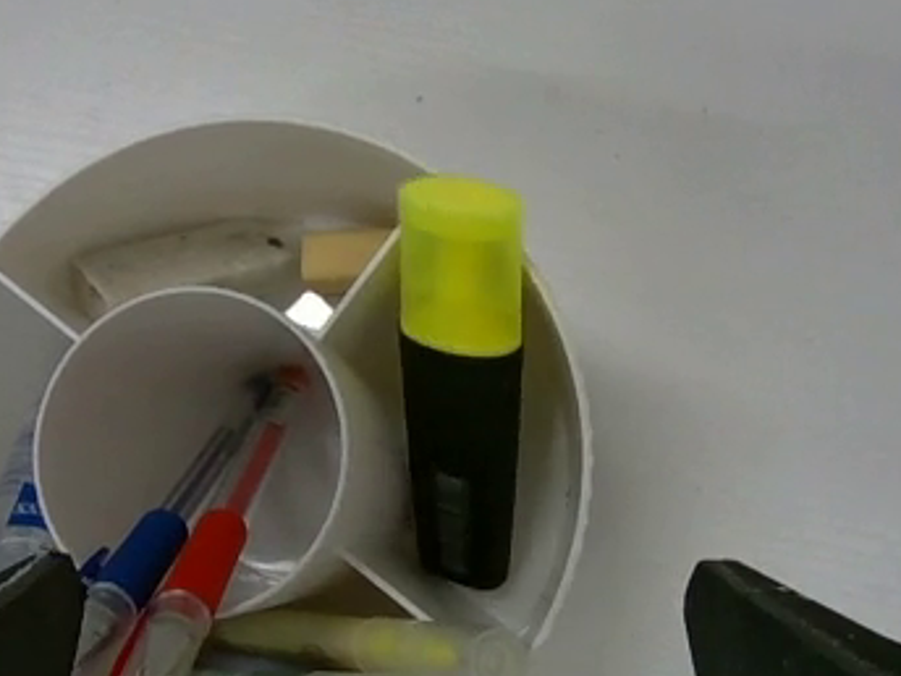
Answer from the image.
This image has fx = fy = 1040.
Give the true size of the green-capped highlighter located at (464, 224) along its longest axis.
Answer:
I make the green-capped highlighter located at (464, 224) about 8.6cm.
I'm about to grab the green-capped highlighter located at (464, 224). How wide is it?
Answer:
Probably around 2.4cm.
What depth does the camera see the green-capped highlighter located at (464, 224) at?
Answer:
19.9cm or so.
